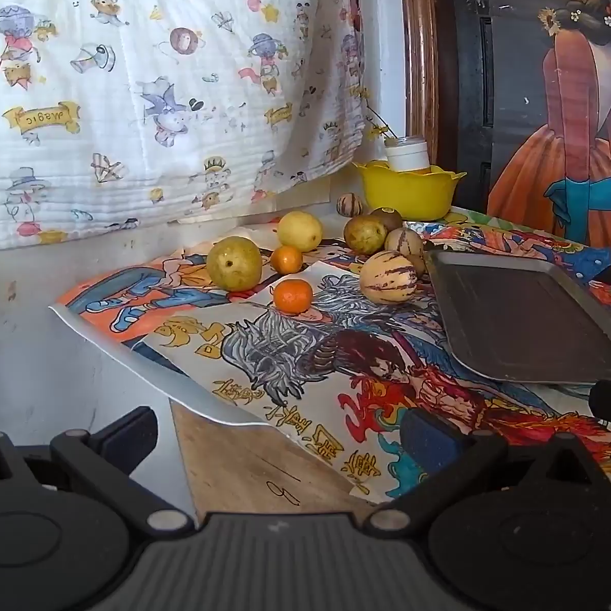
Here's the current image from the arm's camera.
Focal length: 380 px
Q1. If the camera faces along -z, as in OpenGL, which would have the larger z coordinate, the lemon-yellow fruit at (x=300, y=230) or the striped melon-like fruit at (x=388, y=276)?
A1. the striped melon-like fruit

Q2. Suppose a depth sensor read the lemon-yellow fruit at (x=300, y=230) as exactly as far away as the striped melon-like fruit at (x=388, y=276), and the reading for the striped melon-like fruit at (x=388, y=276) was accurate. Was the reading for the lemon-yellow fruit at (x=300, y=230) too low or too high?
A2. too low

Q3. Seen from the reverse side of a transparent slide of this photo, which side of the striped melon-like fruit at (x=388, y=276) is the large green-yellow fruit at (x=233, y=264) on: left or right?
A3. right

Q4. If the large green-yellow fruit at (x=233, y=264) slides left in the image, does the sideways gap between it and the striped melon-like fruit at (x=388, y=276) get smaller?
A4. no

